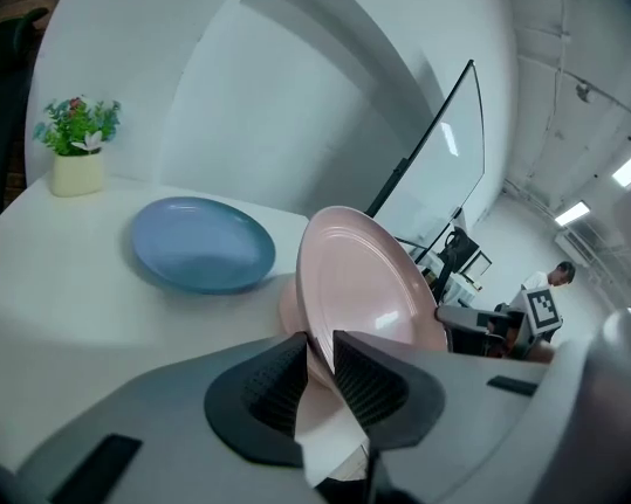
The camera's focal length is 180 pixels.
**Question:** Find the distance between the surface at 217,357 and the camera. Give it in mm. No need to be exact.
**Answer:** It's 72 mm away.

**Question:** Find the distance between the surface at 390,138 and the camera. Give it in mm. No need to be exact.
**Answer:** It's 815 mm away.

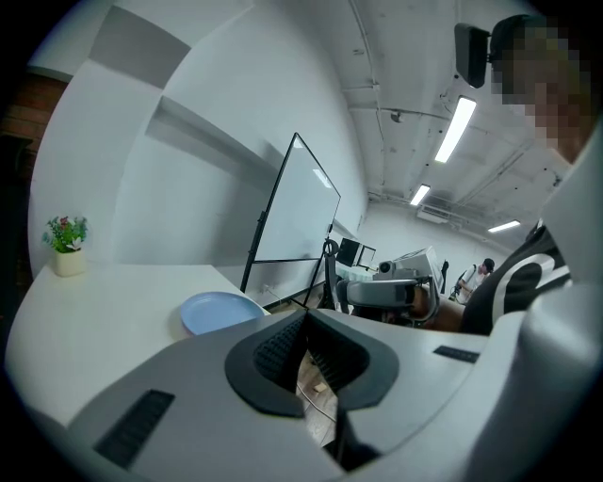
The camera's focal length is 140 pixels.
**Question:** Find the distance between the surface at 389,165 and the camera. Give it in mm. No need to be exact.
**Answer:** It's 2854 mm away.

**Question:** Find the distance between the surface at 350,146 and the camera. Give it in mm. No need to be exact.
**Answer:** It's 2080 mm away.

